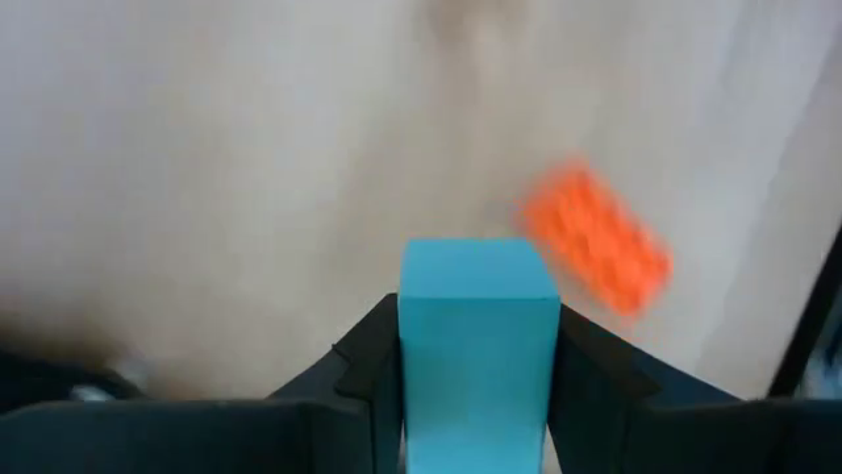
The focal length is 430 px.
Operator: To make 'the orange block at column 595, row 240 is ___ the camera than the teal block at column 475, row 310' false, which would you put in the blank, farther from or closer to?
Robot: closer to
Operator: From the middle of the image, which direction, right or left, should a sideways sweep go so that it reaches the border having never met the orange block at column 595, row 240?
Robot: left
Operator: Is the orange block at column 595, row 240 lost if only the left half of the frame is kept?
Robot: yes
